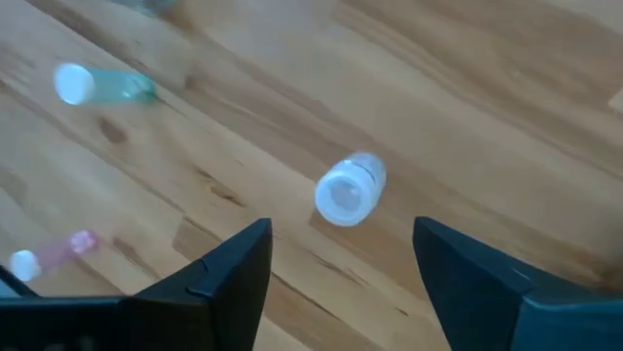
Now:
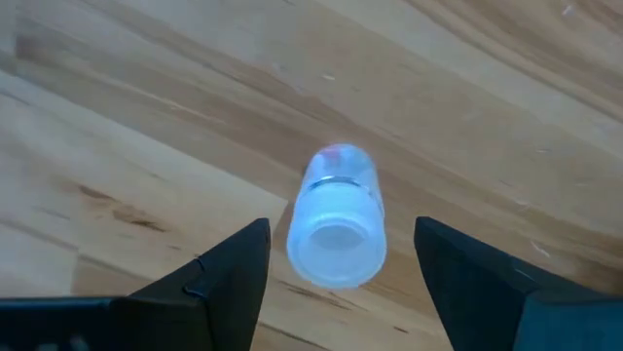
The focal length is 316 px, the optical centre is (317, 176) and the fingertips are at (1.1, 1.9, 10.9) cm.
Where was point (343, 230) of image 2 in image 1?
[346, 183]
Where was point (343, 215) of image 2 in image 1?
[348, 175]
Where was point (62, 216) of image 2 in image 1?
[179, 187]
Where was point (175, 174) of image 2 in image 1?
[255, 164]
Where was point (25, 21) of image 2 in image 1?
[194, 67]
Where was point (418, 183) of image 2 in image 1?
[415, 186]
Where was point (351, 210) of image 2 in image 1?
[355, 173]
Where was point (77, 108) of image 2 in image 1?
[208, 119]
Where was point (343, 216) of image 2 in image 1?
[348, 176]
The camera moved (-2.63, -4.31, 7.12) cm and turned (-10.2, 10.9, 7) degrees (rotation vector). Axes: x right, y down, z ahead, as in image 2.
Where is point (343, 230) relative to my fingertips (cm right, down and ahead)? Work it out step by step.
In image 1: (346, 183)
Lens distortion: small
With the camera's turn undone = (346, 183) rotated by (10.2, -10.9, -7) degrees = (283, 126)
Disparity in y = 126 - 230 = -104 px
Pixels from centre = 126 - 176 = -50 px
Depth = (focal length * move down - pixels from centre * move ahead) / disparity = (316 * (-4.31) - (-50) * 7.12) / (-104) = (-1361.96 - (-356)) / (-104) = -1005.96 / (-104) = 9.7 cm
Right of the camera = (x - centre x) * depth / focal length = (343 - 317) * 9.7 / 316 = 0.8 cm
Down from the camera = (y - centre y) * depth / focal length = (230 - 176) * 9.7 / 316 = 1.7 cm
From the fingertips = (right, down, depth) - fingertips = (0.8, 1.7, 9.7) - (1.1, 1.9, 10.9) = (-0.3, -0.2, -1.2) cm
Between the fingers? yes
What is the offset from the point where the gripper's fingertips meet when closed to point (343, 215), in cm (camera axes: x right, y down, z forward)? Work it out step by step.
In image 1: (348, 175)
Lens distortion: small
With the camera's turn undone = (348, 175) rotated by (10.2, -10.9, -7) degrees = (284, 118)
Disparity in y = 118 - 215 = -97 px
Pixels from centre = 118 - 176 = -58 px
Depth = (focal length * move down - pixels from centre * move ahead) / disparity = (316 * (-4.31) - (-58) * 7.12) / (-97) = (-1361.96 - (-412.96)) / (-97) = -949 / (-97) = 9.8 cm
Right of the camera = (x - centre x) * depth / focal length = (343 - 317) * 9.8 / 316 = 0.8 cm
Down from the camera = (y - centre y) * depth / focal length = (215 - 176) * 9.8 / 316 = 1.2 cm
From the fingertips = (right, down, depth) - fingertips = (0.8, 1.2, 9.8) - (1.1, 1.9, 10.9) = (-0.3, -0.7, -1.1) cm
Between the fingers? maybe
